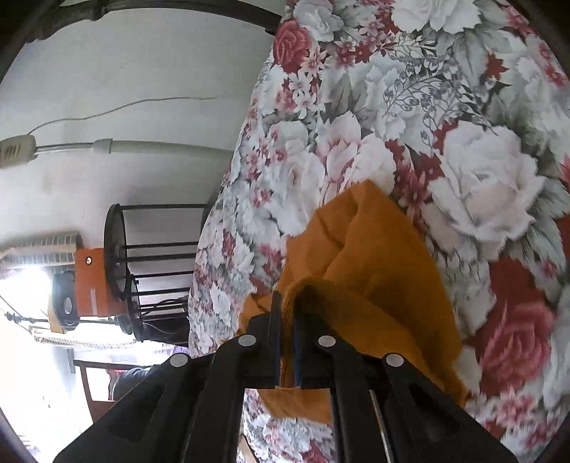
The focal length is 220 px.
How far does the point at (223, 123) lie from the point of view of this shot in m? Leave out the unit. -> 0.611
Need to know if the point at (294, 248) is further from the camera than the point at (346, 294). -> yes
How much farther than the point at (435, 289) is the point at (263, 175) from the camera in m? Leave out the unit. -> 0.138
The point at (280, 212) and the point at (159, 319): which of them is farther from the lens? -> point at (159, 319)
